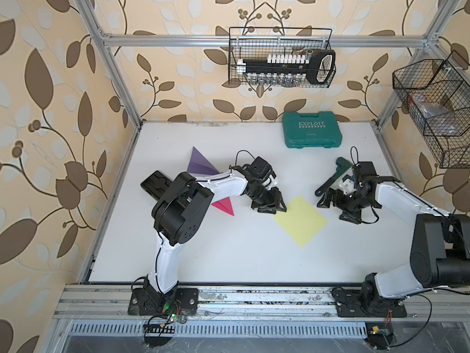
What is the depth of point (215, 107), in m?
1.201
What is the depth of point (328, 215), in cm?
91.6
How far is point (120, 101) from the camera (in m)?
1.135
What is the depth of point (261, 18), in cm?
89.6
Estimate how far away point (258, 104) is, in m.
1.192
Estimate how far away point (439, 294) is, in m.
0.778
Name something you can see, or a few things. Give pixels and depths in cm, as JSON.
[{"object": "black flat tray", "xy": [156, 181], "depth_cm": 100.8}, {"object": "green tool case", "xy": [321, 130], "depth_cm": 114.3}, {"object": "plastic bag in basket", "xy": [440, 120], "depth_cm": 71.4}, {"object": "black socket holder tool", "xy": [318, 67], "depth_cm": 86.1}]
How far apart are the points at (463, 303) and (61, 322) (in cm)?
116.6
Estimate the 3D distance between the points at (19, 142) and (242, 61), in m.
0.652
